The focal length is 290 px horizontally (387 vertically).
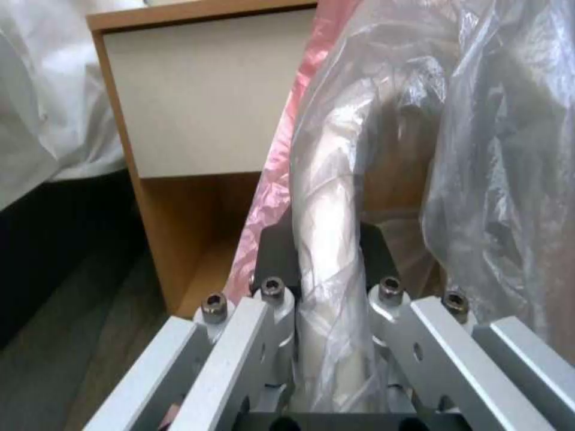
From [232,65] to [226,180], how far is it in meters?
0.420

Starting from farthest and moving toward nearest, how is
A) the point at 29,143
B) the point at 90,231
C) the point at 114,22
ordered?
the point at 90,231 > the point at 114,22 > the point at 29,143

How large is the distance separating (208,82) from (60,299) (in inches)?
14.80

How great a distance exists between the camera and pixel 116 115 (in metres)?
0.400

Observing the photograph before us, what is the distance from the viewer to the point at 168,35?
34.9cm

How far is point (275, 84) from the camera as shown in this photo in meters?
0.361

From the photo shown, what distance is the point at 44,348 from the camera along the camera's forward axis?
0.444 metres

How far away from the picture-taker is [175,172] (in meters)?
0.423

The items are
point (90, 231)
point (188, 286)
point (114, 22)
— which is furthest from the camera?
point (188, 286)

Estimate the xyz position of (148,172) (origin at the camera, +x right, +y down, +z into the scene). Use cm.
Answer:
(-20.3, -4.9, 42.7)

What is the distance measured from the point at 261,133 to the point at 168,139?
0.431 feet

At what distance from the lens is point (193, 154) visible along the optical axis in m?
0.408

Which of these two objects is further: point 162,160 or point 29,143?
point 162,160

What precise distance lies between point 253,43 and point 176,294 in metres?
0.365

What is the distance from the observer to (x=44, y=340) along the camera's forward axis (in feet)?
1.458

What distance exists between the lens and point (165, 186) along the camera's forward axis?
0.496 m

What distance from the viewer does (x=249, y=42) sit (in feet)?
1.127

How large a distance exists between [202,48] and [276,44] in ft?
0.292

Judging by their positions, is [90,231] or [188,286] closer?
[90,231]

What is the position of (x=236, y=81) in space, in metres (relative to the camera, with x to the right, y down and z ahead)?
(-0.063, -0.125, 0.364)

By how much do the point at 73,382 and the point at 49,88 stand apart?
1.201ft

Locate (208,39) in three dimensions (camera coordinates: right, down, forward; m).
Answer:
(-0.094, -0.157, 0.347)
